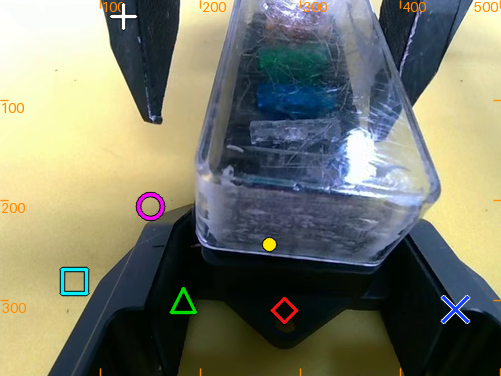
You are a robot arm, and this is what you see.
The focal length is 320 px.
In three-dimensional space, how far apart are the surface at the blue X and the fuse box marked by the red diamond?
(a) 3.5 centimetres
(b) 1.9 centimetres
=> a
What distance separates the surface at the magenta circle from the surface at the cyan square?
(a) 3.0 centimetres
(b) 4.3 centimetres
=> a
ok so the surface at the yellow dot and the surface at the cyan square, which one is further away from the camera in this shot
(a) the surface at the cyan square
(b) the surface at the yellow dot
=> a
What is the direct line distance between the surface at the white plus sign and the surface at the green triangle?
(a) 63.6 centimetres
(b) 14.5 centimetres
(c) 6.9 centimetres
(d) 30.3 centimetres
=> c
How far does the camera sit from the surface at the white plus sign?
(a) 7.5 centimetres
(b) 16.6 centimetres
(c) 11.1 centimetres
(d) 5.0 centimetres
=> a
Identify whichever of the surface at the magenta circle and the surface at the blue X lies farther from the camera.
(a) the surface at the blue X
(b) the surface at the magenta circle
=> b
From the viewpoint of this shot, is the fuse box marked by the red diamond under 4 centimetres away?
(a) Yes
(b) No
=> b
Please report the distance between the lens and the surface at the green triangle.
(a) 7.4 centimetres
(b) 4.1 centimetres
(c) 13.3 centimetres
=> a
